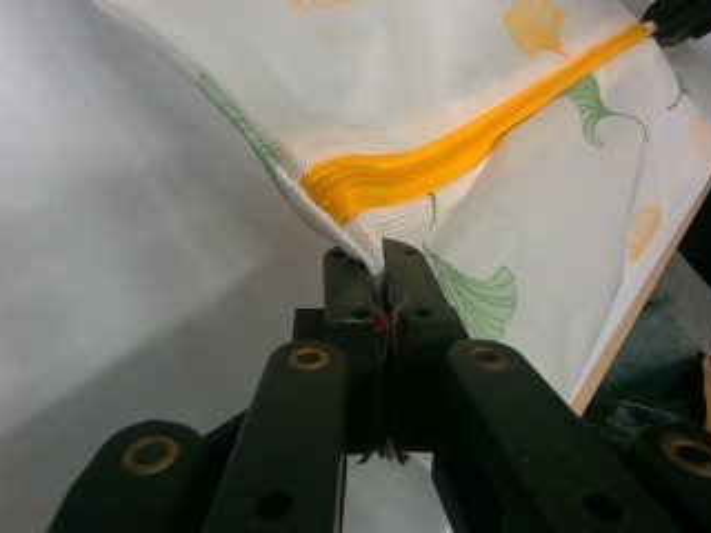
Pick the farther one: point <303, 365> or point <407, 149>.
point <407, 149>
Note to self: check how much farther point <432, 87> is from the camera than point <296, 132>. [mm] Leave out the unit.
56
How far apart are point <296, 132> and point <181, 289> in real space, point to point, in mm? Leave out the unit.
52
